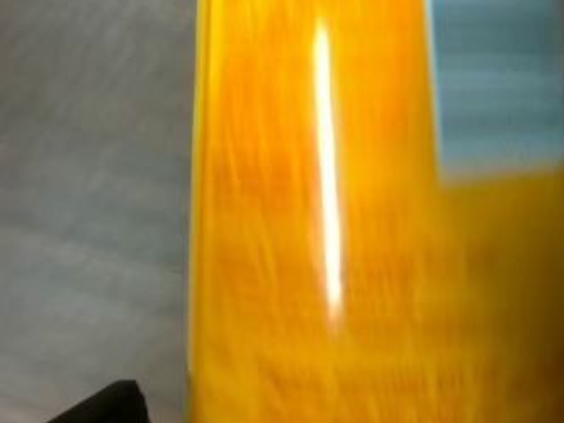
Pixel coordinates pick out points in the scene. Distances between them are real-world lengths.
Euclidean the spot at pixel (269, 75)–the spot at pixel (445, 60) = 0.021m
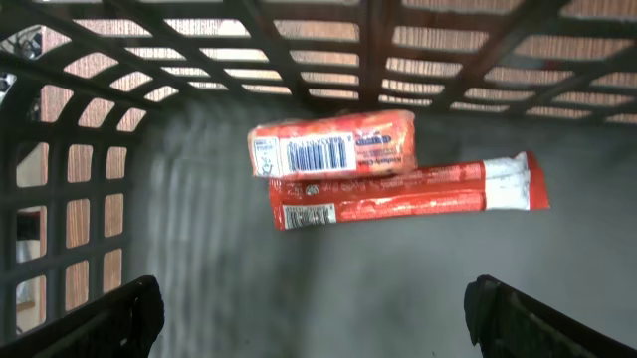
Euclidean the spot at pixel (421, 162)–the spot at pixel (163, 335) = 0.206m
